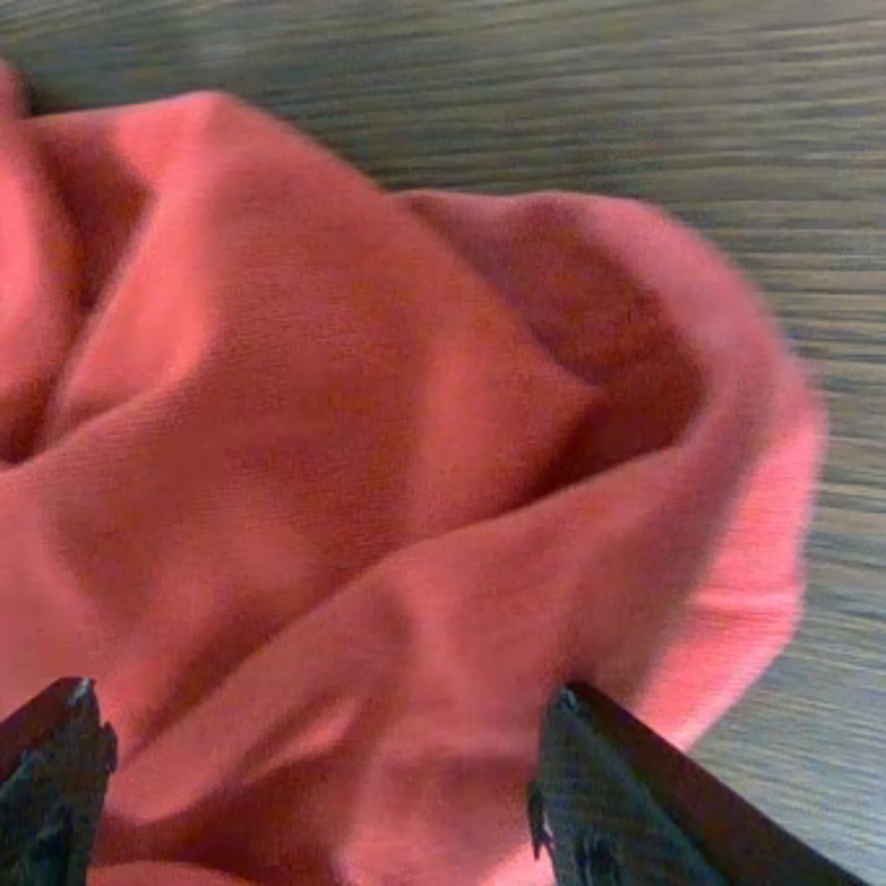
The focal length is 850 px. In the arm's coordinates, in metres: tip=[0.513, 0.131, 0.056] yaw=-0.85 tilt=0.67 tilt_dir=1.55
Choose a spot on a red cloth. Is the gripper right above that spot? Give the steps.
Red cloth: at (303, 452)
Spot straight below the gripper: (400, 676)
Offset right in the picture ≈ -0.018 m
Offset up in the picture ≈ 0.030 m
Picture right, in the arm's axes = (cos(yaw), sin(yaw)) = (cos(-0.85), sin(-0.85)) = (0.660, -0.751)
Picture up, in the arm's axes = (-sin(yaw), cos(yaw)) = (0.751, 0.660)
Move = offset right * picture right + offset up * picture up = -0.018 * (0.660, -0.751) + 0.030 * (0.751, 0.660) = (0.011, 0.033) m
Goal = tip + move = (0.513, 0.131) + (0.011, 0.033) = (0.524, 0.164) m
Length of the move = sqrt(0.011^2 + 0.033^2) = 0.035 m
Lined up (within 0.02 m)? 0.035 >= 0.02, so no
